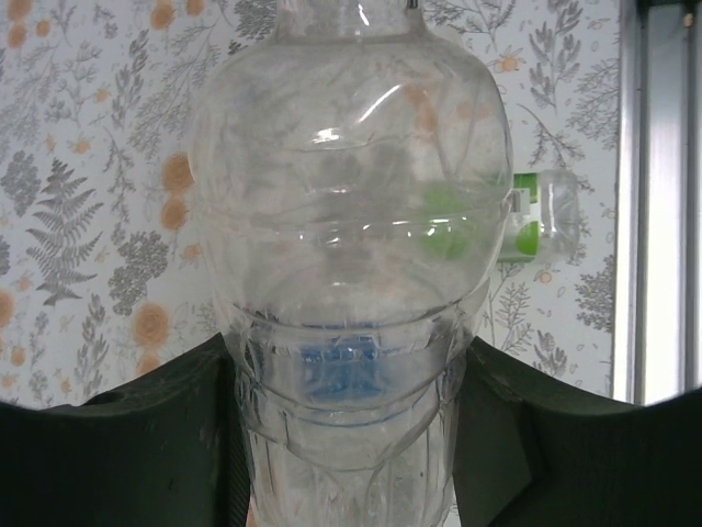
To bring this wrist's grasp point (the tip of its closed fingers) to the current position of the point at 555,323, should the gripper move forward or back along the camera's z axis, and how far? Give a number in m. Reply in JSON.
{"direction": "forward", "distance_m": 0.156}

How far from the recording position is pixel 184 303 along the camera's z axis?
390 millimetres

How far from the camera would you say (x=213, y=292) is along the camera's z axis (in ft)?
1.247

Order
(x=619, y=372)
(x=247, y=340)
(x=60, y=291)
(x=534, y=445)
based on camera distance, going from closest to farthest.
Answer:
1. (x=534, y=445)
2. (x=247, y=340)
3. (x=619, y=372)
4. (x=60, y=291)

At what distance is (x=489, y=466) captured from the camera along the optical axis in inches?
3.08

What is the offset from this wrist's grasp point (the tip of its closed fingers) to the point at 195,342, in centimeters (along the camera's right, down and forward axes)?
(-13.6, 5.0, 23.3)

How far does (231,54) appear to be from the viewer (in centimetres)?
41.2

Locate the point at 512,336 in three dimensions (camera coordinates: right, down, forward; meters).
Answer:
(0.121, 0.053, 0.312)

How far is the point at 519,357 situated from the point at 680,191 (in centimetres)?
16.0

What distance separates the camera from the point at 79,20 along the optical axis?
0.476 metres

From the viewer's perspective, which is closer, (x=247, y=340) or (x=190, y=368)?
(x=190, y=368)

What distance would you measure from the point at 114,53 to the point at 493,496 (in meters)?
0.539

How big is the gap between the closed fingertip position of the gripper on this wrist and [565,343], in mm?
220

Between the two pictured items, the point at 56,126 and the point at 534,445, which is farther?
the point at 56,126

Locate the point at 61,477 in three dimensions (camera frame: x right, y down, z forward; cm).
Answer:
(-3.3, 2.5, 5.0)

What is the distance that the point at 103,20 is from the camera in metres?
0.466

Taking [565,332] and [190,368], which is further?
[565,332]

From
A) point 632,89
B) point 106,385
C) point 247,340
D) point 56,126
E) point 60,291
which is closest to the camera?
point 247,340

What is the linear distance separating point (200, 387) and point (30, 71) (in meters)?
0.576

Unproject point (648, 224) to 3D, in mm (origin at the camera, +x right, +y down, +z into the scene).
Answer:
(212, -28, 298)

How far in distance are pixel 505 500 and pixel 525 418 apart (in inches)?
0.78

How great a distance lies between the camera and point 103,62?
45.8 cm

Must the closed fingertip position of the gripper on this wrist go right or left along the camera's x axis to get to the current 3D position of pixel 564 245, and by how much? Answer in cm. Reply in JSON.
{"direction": "right", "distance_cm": 13.7}

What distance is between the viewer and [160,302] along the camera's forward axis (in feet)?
1.303

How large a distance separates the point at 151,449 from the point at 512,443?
0.179ft

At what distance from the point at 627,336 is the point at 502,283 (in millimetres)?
89

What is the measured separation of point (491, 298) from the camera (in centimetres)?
32.0
